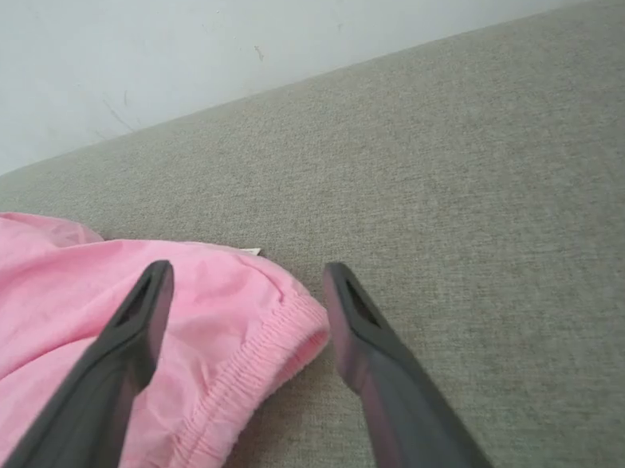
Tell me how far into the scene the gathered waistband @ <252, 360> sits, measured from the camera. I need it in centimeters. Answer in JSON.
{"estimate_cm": 15.3}

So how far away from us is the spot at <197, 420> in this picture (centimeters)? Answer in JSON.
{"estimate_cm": 14.4}

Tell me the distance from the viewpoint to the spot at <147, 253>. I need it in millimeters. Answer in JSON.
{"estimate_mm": 217}

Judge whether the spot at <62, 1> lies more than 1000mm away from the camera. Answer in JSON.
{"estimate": false}

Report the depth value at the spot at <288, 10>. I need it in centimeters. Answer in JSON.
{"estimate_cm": 46.5}

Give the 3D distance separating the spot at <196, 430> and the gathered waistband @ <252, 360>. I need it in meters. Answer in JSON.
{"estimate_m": 0.032}

